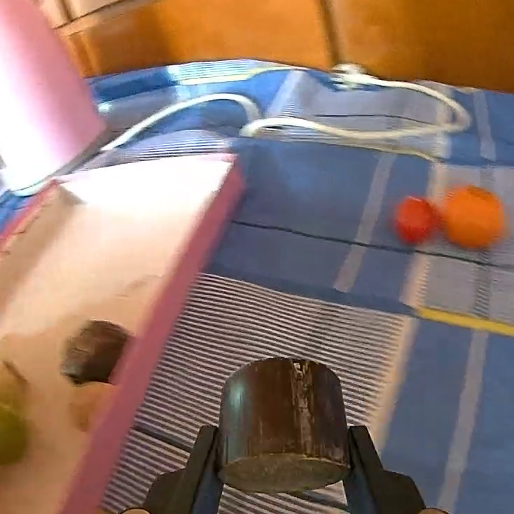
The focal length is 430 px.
Operator: If the camera may only move in a straight line, which of the short brown cylinder seen at column 281, row 426 or the small red tomato seen at column 414, row 217 is the longer trip to bump?
[A] the small red tomato
[B] the short brown cylinder
Robot: [A] the small red tomato
Operator: If the short brown cylinder seen at column 281, row 426 is dragged toward the small red tomato seen at column 414, row 217, which side of the short brown cylinder seen at column 281, row 426 trails, right or left?
[A] left
[B] right
Robot: [A] left
Operator: If this image loads line by line from the bottom up, which of the small red tomato seen at column 414, row 217 or the short brown cylinder seen at column 281, row 426 appears on screen first?
[A] the small red tomato
[B] the short brown cylinder
Robot: [B] the short brown cylinder
Operator: Reading the photo row by row from the top, which of the short brown cylinder seen at column 281, row 426 or the small red tomato seen at column 414, row 217 would you reach first?
[A] the short brown cylinder
[B] the small red tomato
Robot: [B] the small red tomato
Operator: For someone standing opposite the camera and facing it, is the short brown cylinder seen at column 281, row 426 to their left or right of the small red tomato seen at column 414, row 217?
[A] right
[B] left
Robot: [A] right
